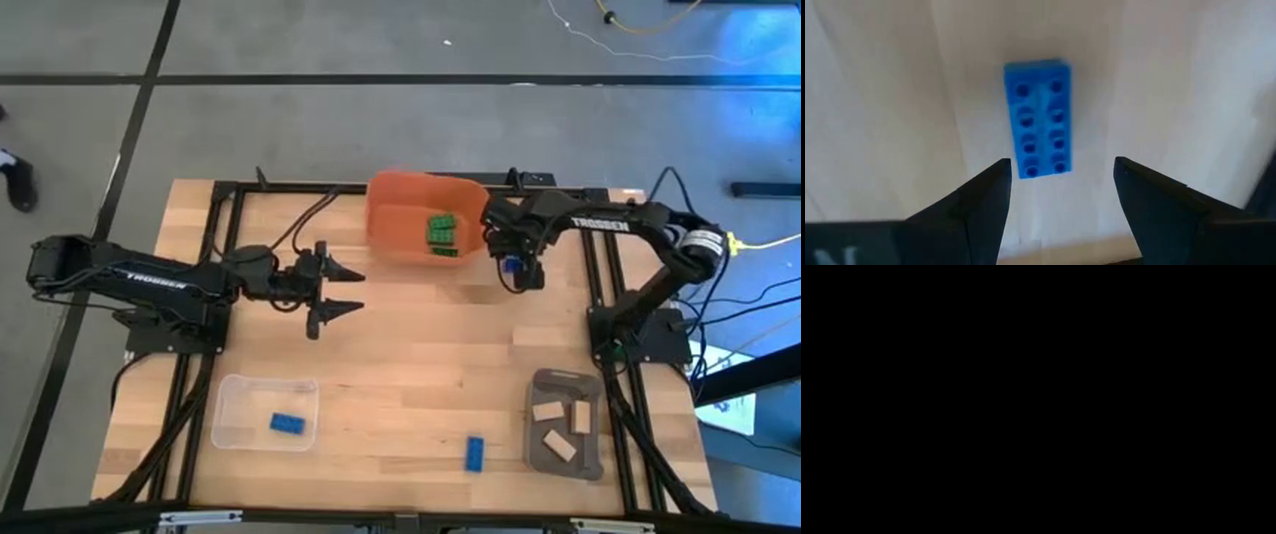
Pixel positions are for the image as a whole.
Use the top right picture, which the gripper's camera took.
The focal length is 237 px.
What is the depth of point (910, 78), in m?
0.123
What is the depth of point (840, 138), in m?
0.129
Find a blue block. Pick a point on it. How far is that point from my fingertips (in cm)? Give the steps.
Where the fingertips would meet: at (1063, 171), depth: about 10.9 cm
Blue block: at (1038, 119), depth: about 13.3 cm
Ahead = object depth - fingertip depth = 13.3 - 10.9 = 2.4 cm
Right of the fingertips: about -1.2 cm
Down from the fingertips: about -2.5 cm
Straight-line distance = sqrt(ahead^2 + right^2 + down^2) = sqrt(2.4^2 + (-1.2)^2 + (-2.5)^2) = 3.7 cm
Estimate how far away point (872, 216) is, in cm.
15.9
